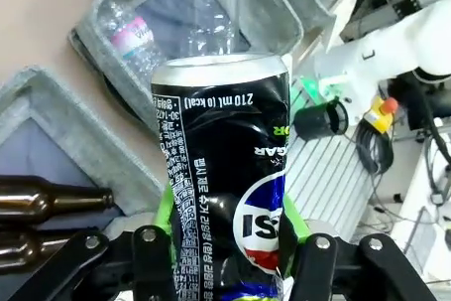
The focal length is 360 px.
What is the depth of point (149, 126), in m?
0.451
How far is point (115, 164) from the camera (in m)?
0.411
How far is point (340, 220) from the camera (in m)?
0.845
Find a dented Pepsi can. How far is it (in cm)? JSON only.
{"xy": [221, 105], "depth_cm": 11.2}
